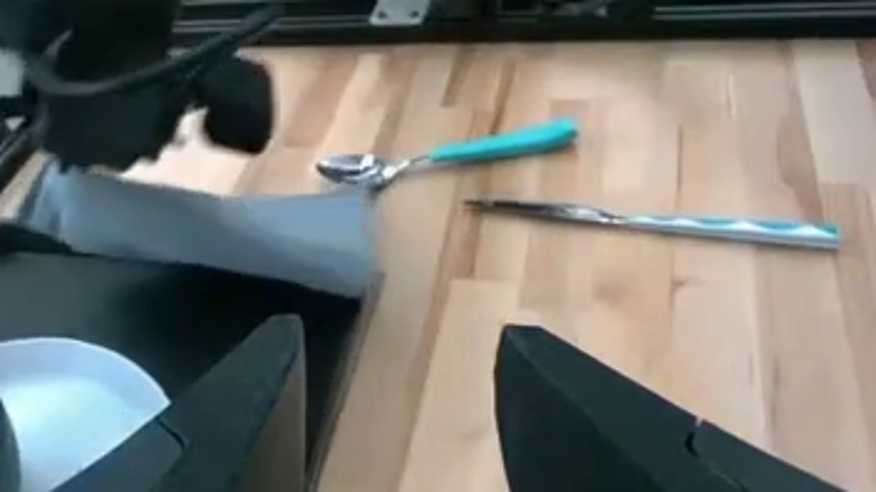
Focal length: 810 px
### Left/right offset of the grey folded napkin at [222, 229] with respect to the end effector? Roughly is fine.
8 cm left.

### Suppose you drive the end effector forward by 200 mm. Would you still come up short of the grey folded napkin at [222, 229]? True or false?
True.

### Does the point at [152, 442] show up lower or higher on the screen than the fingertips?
Lower.

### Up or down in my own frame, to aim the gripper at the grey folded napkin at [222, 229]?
Down.

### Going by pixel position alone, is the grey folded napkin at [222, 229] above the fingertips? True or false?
True.

